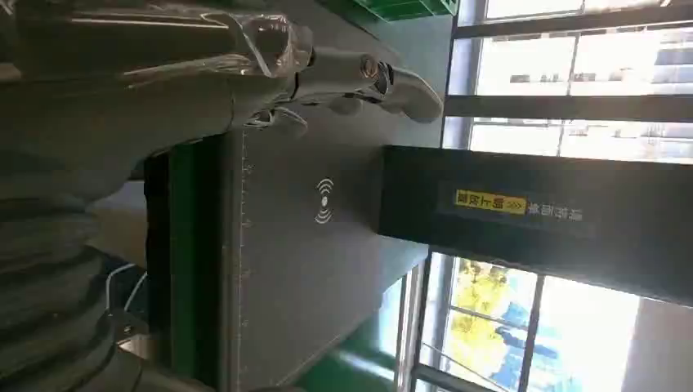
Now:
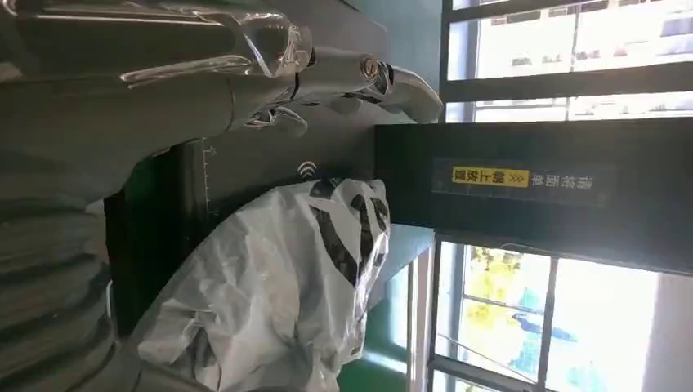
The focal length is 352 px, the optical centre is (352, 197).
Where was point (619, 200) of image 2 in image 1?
[607, 233]
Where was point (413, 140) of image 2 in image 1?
[420, 162]
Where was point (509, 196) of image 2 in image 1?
[507, 221]
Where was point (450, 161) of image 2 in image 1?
[454, 184]
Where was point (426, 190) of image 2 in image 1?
[430, 210]
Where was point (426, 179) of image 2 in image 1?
[430, 199]
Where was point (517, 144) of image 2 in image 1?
[518, 175]
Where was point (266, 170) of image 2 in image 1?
[290, 187]
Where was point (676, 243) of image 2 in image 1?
[655, 276]
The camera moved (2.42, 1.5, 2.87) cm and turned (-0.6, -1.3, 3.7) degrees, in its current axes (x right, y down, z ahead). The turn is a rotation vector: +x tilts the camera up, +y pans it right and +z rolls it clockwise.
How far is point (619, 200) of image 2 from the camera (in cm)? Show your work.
Same point in image 1: (607, 233)
Lens distortion: small
Corrected for the turn = (607, 233) rotated by (0.6, 1.3, -3.7) degrees = (621, 213)
Shift in y = 213 - 200 = 13 px
Pixels from centre = 213 - 197 = 16 px
Depth = (focal length * move down - pixels from centre * move ahead) / shift = (352 * 1.5 - 16 * 2.87) / 13 = (528 - 45.92) / 13 = 482.08 / 13 = 37.1 cm
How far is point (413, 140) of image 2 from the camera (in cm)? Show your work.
Same point in image 1: (420, 162)
Lens distortion: small
Corrected for the turn = (420, 162) rotated by (0.6, 1.3, -3.7) degrees = (426, 154)
Shift in y = 154 - 140 = 14 px
Pixels from centre = 154 - 197 = -43 px
Depth = (focal length * move down - pixels from centre * move ahead) / shift = (352 * 1.5 - (-43) * 2.87) / 14 = (528 - (-123.41)) / 14 = 651.41 / 14 = 46.5 cm
